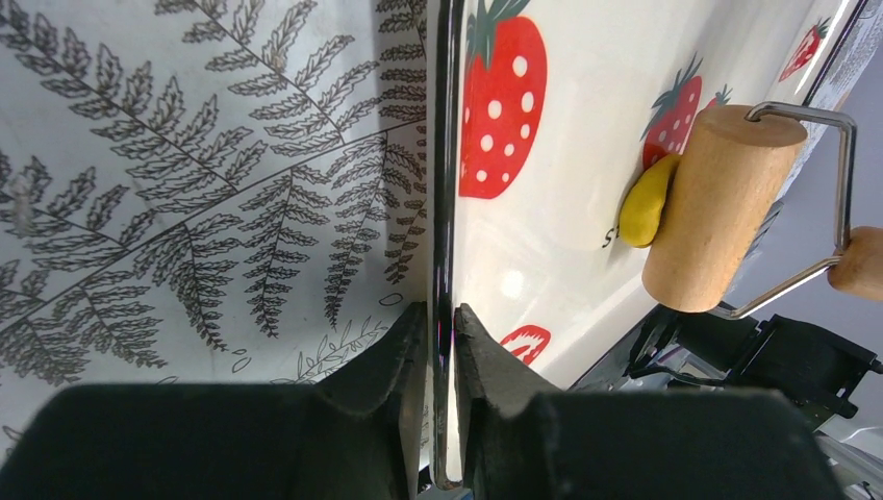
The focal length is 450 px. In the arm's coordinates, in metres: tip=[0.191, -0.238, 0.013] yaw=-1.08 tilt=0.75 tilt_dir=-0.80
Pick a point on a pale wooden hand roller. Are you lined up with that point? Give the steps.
Pale wooden hand roller: pixel (746, 140)
Where the gripper would land if lowered vertically: (429, 305)
Gap right in the image ≈ 0.128 m
Gap up in the image ≈ 0.035 m
Image right, in the arm's axes = (cos(yaw), sin(yaw)) = (cos(-1.08), sin(-1.08)) = (0.471, -0.882)
Image up, in the arm's axes = (-sin(yaw), cos(yaw)) = (0.882, 0.471)
Move = gap right · image right + gap up · image up = 0.128 · (0.471, -0.882) + 0.035 · (0.882, 0.471) = (0.091, -0.096) m
Goal = tip + move = (0.191, -0.238) + (0.091, -0.096) = (0.282, -0.334) m
Distance to move = √(0.091² + (-0.096)²) = 0.132 m
Lined up (within 0.02 m)? 0.132 ≥ 0.02, so no
